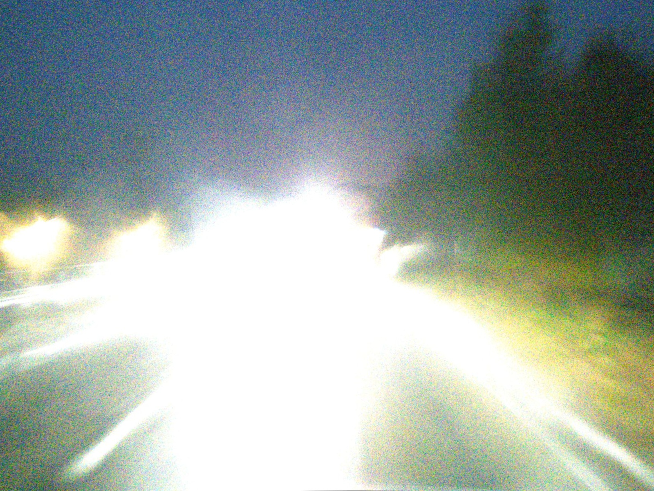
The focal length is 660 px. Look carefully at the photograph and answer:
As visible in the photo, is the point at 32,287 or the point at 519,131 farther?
the point at 519,131

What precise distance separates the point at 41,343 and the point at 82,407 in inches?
197

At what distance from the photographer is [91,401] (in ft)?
21.0

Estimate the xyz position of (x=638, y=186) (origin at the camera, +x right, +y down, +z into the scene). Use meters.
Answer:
(6.14, -1.10, 12.76)

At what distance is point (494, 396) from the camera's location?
658cm

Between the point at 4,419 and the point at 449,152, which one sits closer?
the point at 4,419

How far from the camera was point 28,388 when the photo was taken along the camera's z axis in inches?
280

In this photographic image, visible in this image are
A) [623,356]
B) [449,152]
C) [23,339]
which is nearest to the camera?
[623,356]

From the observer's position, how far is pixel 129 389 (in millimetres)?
6823

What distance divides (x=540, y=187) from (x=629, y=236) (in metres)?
5.26

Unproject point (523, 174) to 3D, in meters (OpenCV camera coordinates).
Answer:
(5.56, -1.91, 18.40)

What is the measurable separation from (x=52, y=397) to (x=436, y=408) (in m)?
3.76

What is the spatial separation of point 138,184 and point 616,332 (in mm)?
22695

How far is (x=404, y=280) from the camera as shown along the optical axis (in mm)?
21710

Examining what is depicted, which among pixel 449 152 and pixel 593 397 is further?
pixel 449 152

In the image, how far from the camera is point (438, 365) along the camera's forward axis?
7930 millimetres

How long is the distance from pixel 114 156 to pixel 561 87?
1800 centimetres

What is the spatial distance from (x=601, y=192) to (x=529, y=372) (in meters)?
7.41

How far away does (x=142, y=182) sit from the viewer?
2725 centimetres

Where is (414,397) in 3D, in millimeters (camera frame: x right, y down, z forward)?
(869, 1424, 6497)

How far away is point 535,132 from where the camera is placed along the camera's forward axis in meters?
17.4

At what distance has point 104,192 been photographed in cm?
2695

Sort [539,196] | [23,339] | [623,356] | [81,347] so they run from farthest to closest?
[539,196]
[23,339]
[81,347]
[623,356]
